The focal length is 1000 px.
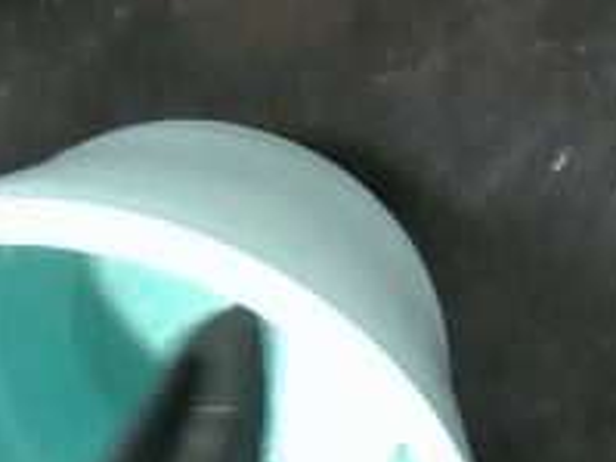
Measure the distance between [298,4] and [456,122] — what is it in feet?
0.104

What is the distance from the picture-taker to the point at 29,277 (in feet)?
0.552

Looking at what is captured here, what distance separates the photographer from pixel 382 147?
6.70 inches

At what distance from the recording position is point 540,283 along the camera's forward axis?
172 millimetres

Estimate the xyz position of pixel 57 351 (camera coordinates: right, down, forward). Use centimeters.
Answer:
(-4.2, 2.1, 17.5)

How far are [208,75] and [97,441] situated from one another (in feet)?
0.214

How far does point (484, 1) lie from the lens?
6.46 inches

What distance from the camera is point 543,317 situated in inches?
6.81

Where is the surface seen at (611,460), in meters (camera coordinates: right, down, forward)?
(0.056, 0.042, 0.177)

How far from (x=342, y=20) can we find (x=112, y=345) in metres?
0.069

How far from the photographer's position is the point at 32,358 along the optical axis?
16.9 centimetres

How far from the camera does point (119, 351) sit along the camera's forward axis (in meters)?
0.181

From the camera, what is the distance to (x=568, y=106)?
16.6cm

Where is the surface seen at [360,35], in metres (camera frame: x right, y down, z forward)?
(0.009, -0.031, 0.167)

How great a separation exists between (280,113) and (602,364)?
0.071 metres

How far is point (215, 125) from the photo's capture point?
0.162 metres
